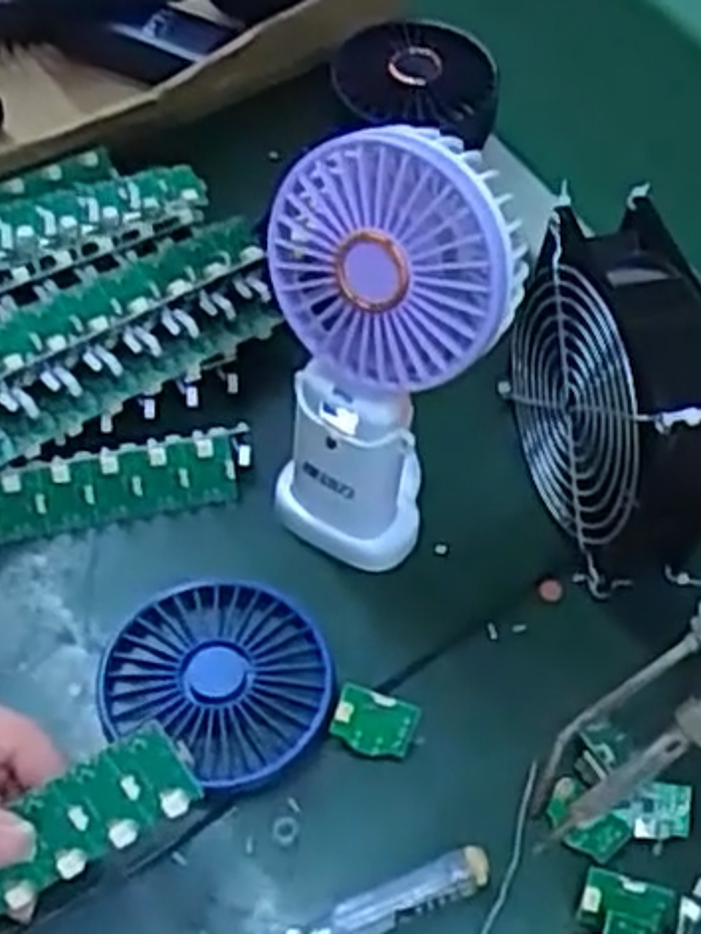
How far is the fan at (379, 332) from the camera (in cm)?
46.7
